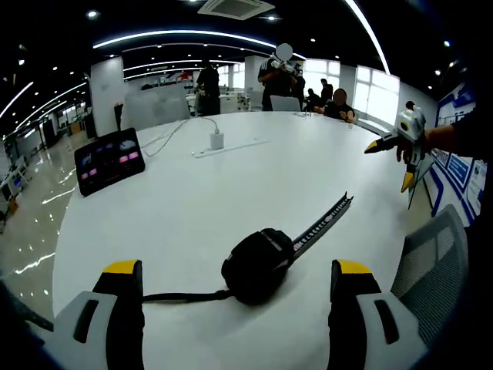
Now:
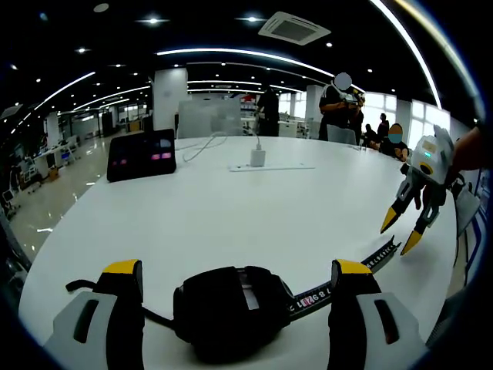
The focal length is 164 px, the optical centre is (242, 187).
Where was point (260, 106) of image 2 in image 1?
[200, 83]
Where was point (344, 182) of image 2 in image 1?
[296, 151]
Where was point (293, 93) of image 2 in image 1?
[231, 65]
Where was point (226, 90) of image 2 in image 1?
[162, 71]
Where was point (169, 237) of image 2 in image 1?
[175, 231]
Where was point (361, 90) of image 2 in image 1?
[303, 57]
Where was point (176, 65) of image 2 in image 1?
[111, 56]
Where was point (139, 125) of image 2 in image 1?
[80, 125]
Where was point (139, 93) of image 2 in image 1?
[75, 92]
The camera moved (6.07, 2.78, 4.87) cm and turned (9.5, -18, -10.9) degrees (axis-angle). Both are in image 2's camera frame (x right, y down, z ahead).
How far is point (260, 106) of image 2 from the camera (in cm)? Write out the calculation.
Same point in image 1: (200, 83)
Lens distortion: too large to triangulate
Estimated depth ≈ 270.3 cm
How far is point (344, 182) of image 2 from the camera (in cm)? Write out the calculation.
Same point in image 1: (296, 151)
Lens distortion: too large to triangulate
Estimated depth ≈ 44.1 cm
